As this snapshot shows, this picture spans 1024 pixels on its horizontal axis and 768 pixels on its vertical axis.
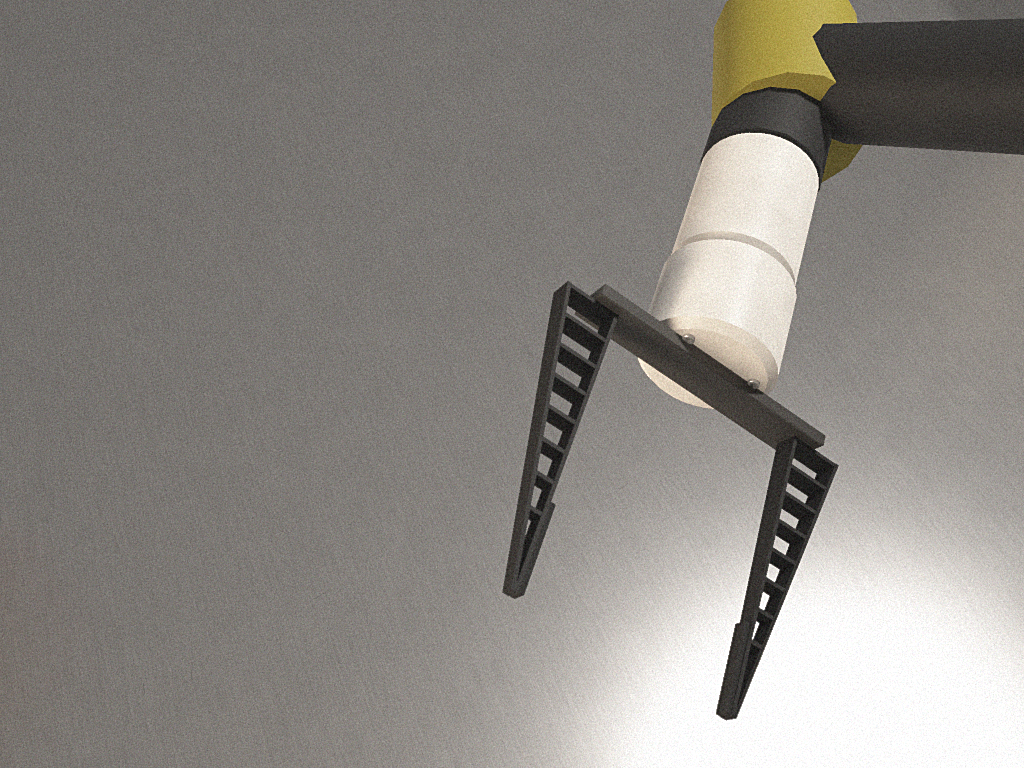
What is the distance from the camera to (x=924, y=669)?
116.8cm

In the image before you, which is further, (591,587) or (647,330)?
(591,587)

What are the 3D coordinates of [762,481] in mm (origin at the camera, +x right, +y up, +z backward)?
(305, -119, -1306)

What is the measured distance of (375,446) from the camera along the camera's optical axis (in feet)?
4.360

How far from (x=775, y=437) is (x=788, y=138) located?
0.448 feet

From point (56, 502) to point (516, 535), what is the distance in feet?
3.507

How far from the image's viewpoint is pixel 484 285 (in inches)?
58.50

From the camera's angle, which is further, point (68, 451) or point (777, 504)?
point (68, 451)

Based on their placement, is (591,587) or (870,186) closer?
(591,587)

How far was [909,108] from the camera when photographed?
46.7 centimetres

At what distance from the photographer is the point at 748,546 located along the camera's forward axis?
1.254m

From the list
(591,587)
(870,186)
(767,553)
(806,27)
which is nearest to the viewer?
(767,553)

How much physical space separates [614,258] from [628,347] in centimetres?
110.6

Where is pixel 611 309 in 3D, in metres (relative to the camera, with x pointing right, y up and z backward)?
(0.038, 0.029, -0.414)

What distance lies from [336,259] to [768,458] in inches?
25.67

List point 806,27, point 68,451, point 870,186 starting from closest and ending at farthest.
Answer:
point 806,27
point 68,451
point 870,186

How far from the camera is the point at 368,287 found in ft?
4.860

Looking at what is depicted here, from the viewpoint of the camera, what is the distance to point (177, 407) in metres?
1.360

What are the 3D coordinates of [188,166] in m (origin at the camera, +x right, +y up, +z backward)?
(-0.489, 0.329, -1.618)

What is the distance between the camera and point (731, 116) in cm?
49.4

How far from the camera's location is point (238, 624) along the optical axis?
3.902 ft

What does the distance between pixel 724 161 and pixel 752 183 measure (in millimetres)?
22

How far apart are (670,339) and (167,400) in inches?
42.24
